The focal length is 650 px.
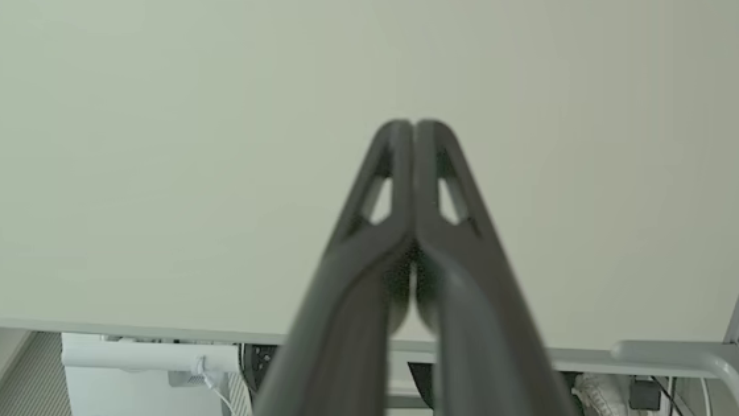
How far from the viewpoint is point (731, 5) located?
666mm

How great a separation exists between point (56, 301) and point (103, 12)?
1.683 feet

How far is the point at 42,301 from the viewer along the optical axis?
1.067 meters

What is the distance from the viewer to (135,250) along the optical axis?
0.982 metres

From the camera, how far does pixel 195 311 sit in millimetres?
1049

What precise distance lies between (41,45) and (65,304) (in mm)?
448

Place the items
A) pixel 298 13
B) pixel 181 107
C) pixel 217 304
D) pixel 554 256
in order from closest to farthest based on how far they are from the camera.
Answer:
pixel 298 13 < pixel 181 107 < pixel 554 256 < pixel 217 304

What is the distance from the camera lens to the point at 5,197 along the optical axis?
94.1cm

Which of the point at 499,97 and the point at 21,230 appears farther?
the point at 21,230

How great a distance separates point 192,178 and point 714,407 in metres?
1.024

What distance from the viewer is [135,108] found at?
2.724 ft

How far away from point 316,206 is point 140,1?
341 mm

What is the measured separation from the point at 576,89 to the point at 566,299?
0.351m

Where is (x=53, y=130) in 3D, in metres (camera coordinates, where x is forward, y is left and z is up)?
(0.863, 0.410, 0.102)

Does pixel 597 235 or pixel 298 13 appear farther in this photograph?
pixel 597 235

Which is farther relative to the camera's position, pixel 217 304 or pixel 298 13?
pixel 217 304

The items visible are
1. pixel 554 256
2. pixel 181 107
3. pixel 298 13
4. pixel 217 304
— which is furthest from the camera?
pixel 217 304

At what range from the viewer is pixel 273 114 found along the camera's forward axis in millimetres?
816

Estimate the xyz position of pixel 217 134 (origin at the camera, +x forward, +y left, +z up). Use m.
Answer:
(0.842, 0.195, 0.096)

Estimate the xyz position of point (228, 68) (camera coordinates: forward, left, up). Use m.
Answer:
(0.781, 0.170, 0.169)

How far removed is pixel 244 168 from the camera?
871 millimetres

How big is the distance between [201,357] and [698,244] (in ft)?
3.096

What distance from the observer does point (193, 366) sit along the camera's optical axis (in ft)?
4.481
